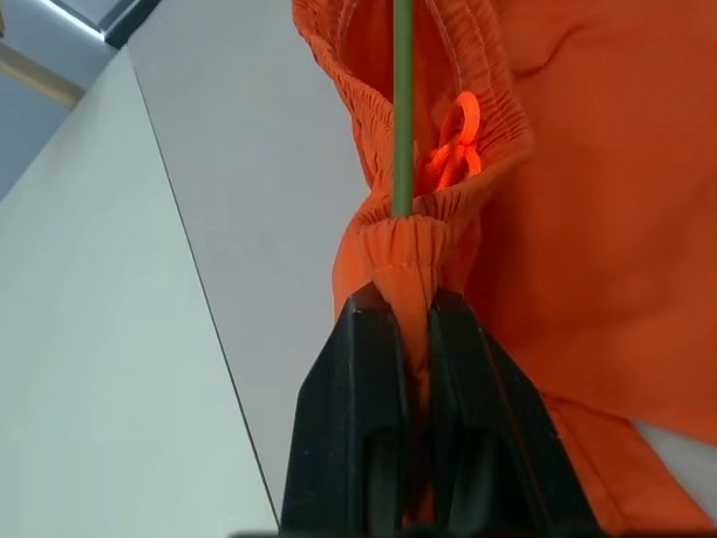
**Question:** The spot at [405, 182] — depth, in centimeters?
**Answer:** 9.1 cm

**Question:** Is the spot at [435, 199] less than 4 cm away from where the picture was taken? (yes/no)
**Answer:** no

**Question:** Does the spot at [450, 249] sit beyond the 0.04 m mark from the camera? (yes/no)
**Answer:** yes

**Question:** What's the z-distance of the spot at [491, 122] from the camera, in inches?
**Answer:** 4.7 in

